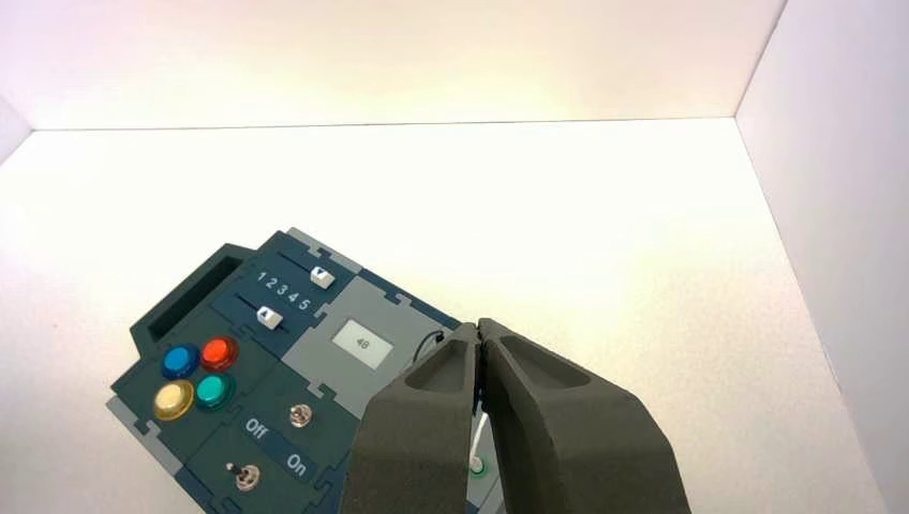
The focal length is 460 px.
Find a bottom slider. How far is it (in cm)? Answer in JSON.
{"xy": [270, 319], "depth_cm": 39.2}
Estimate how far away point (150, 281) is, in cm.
55.8
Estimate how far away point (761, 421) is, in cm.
39.2
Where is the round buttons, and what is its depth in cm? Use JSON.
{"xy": [218, 353], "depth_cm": 38.1}
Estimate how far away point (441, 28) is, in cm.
56.1
